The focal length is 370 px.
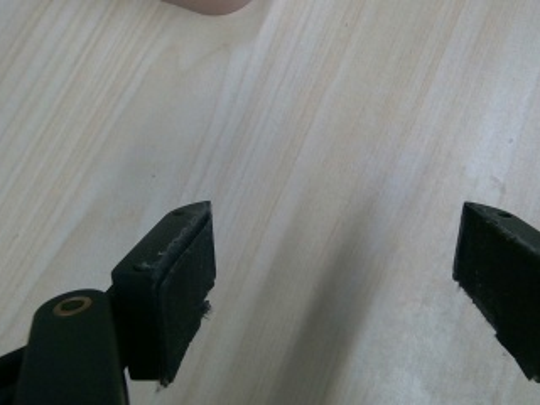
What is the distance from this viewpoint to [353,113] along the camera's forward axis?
5.99 inches

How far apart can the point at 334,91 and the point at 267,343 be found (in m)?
0.106

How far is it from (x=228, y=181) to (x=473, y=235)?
0.312ft

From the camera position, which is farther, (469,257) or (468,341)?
(468,341)

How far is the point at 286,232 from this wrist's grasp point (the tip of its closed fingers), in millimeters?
38

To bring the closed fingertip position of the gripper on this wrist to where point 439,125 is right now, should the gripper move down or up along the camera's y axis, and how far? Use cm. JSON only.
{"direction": "up", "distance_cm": 4.0}

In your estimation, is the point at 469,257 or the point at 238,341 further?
the point at 238,341

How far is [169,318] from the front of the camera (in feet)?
0.234

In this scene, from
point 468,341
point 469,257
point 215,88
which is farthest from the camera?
point 215,88

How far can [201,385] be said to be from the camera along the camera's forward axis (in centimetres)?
14.1

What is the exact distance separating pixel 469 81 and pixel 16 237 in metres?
0.199

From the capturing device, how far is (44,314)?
67 mm

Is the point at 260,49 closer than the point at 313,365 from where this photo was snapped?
No

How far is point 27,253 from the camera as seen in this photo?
0.155 meters

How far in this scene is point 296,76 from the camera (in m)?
0.157

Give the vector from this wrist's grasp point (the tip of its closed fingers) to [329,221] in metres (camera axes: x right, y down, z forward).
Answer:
(0.004, 0.000, 0.034)

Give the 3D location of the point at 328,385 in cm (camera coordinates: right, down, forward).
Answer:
(2.2, 7.0, 13.7)

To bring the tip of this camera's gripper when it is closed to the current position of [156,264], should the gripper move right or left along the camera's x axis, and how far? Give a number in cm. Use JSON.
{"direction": "left", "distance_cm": 4.1}

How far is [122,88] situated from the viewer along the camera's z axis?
16.2 centimetres

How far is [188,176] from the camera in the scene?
0.154 metres

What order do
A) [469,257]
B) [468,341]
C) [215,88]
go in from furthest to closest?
[215,88] > [468,341] > [469,257]

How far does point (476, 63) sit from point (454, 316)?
0.107 metres

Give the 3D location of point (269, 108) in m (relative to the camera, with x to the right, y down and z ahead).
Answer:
(0.000, -0.040, 0.155)

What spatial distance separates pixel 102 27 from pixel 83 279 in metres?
0.108

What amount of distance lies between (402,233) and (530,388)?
0.076 m

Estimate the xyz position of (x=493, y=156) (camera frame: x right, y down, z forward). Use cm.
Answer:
(9.3, -1.9, 14.4)

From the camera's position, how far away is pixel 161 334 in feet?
0.229
